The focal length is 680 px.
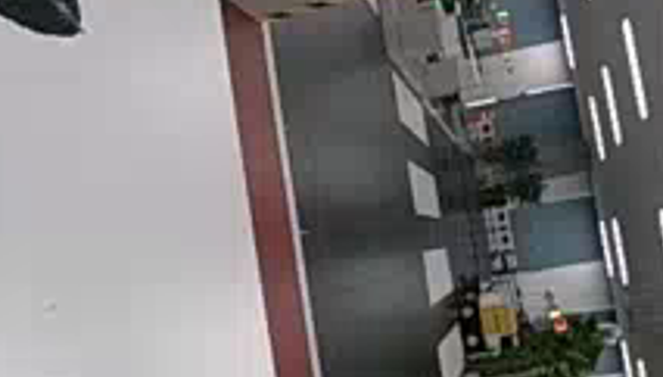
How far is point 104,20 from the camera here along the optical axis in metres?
0.444

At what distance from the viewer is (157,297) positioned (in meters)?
0.439

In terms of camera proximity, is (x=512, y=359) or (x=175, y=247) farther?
(x=512, y=359)

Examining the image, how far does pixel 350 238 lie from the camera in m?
4.197

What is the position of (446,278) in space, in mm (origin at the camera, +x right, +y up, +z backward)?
(1415, -1108, -8206)

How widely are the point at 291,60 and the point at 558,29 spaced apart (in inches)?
375.32

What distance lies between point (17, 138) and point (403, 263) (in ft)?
17.830

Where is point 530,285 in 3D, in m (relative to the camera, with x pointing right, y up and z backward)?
(3.807, -1.846, -12.719)

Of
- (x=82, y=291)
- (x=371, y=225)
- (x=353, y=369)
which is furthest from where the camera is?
(x=371, y=225)

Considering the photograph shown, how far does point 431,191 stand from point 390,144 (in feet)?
7.220

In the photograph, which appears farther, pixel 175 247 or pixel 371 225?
pixel 371 225

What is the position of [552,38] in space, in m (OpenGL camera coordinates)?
(3.959, 2.663, -12.003)

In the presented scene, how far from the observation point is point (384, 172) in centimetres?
568.4

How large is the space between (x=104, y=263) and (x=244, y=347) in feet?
0.582

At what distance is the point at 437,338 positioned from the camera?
6.754 meters

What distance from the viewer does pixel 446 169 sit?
34.339 feet

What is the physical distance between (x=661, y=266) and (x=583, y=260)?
3631 mm

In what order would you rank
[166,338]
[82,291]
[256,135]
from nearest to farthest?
1. [82,291]
2. [166,338]
3. [256,135]

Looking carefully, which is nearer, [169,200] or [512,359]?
[169,200]

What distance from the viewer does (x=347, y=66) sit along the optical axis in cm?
499.1

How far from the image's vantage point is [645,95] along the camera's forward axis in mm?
8014

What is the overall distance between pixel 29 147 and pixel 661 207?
901.1cm

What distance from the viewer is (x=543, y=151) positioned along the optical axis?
1241.7 centimetres
